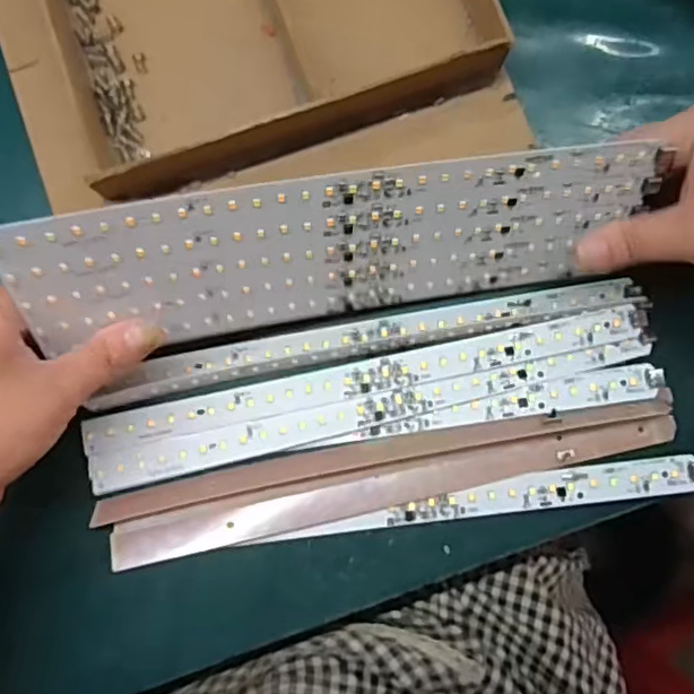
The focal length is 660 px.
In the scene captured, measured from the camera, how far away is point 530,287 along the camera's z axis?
1.119 ft

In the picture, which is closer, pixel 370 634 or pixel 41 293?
pixel 41 293

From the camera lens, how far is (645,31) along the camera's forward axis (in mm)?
353

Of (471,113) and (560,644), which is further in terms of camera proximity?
(560,644)

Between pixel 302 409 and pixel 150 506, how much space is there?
8.6 cm

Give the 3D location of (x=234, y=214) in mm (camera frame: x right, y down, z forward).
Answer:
(-46, -55, 266)

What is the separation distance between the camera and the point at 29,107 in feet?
1.12

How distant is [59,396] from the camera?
278mm

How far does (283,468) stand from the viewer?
1.092 feet

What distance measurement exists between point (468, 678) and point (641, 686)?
604mm

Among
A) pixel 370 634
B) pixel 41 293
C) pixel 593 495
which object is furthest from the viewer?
pixel 370 634

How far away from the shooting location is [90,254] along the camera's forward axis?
26.5cm

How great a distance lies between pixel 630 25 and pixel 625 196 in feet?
0.42

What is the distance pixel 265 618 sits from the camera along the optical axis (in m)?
0.34

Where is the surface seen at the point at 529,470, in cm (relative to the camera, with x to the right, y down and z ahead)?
(9.1, 6.0, 33.2)

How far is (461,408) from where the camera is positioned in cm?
33.6

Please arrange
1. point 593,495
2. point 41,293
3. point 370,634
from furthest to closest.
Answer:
point 370,634 → point 593,495 → point 41,293

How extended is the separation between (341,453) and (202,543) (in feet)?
0.26

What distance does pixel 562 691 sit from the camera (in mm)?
434

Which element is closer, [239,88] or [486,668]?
[239,88]

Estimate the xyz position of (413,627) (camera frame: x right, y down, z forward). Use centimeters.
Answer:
(4.3, 17.7, 44.0)

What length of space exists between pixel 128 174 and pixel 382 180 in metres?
0.13

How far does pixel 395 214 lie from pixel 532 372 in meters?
0.11
